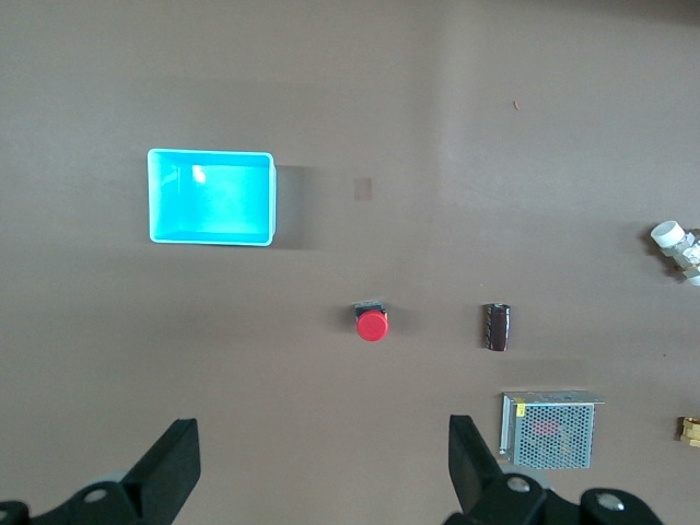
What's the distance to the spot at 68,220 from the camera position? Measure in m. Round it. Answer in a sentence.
The distance between the lens and the spot at 68,220 is 0.56 m.
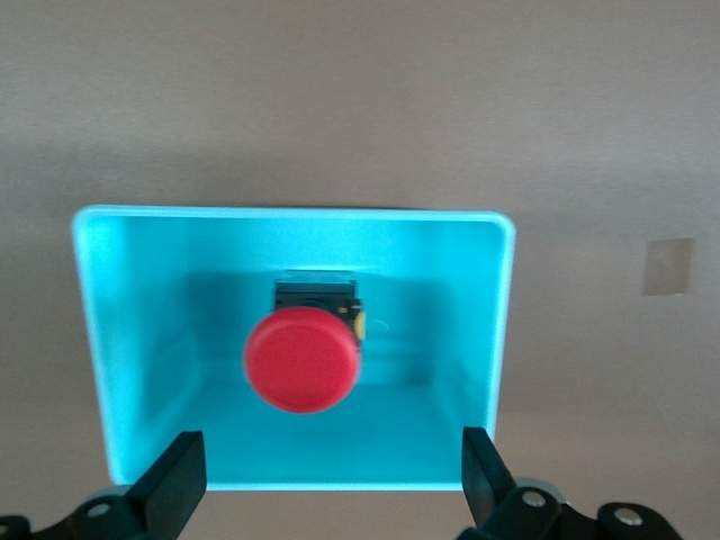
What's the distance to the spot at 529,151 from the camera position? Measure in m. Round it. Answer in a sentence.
The distance between the lens and the spot at 529,151 is 0.21 m.
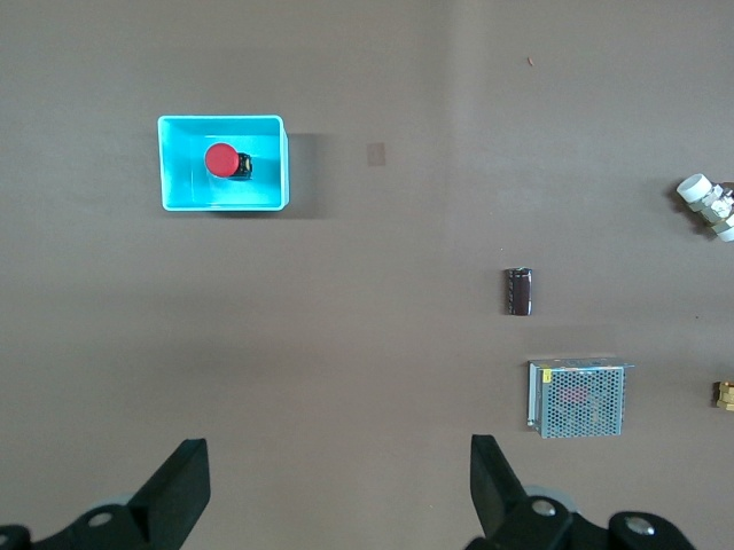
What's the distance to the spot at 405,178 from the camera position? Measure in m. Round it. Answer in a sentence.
The distance between the lens and the spot at 405,178 is 0.59 m.
